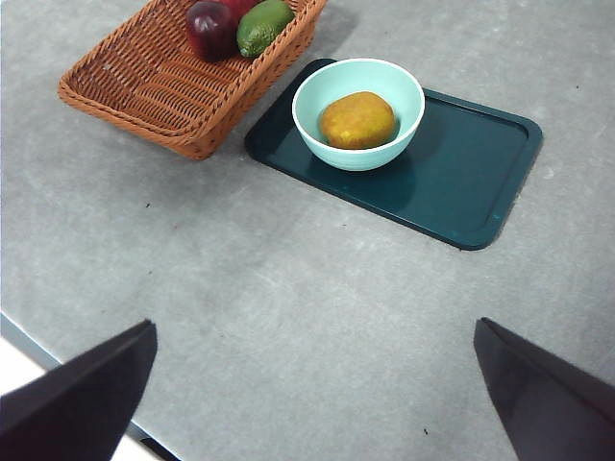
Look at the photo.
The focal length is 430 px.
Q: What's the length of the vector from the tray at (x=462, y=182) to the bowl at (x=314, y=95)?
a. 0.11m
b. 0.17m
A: b. 0.17m
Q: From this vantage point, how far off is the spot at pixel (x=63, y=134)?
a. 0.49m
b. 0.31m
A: a. 0.49m
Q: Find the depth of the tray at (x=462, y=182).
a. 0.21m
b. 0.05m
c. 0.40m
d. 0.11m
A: c. 0.40m
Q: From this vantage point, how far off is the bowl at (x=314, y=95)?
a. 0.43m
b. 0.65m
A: a. 0.43m
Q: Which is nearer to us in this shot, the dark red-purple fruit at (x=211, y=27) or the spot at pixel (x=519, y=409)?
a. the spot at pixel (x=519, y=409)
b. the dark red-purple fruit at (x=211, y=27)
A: a. the spot at pixel (x=519, y=409)
